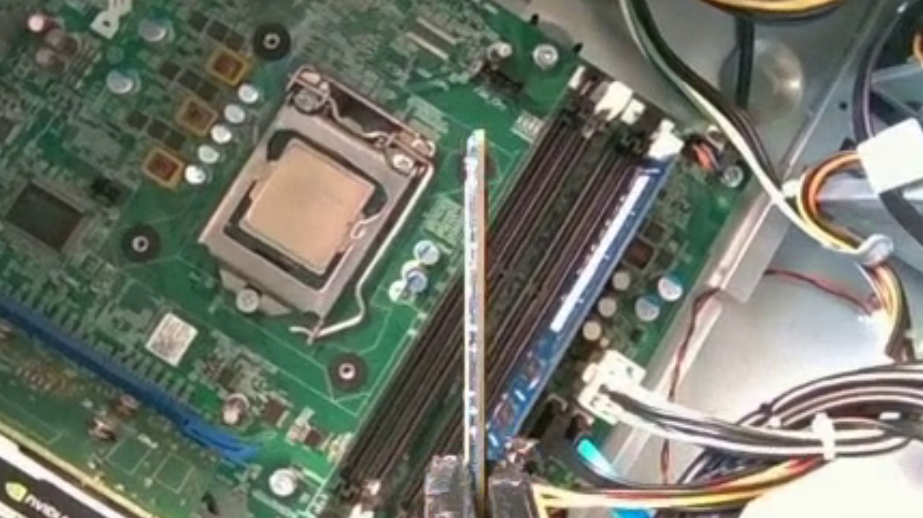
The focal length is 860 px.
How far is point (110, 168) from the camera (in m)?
0.27
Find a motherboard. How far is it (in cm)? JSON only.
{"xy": [115, 332], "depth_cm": 26.4}
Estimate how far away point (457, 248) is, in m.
0.27
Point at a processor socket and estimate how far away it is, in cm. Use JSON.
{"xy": [330, 183], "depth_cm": 26.6}
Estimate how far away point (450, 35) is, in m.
0.28
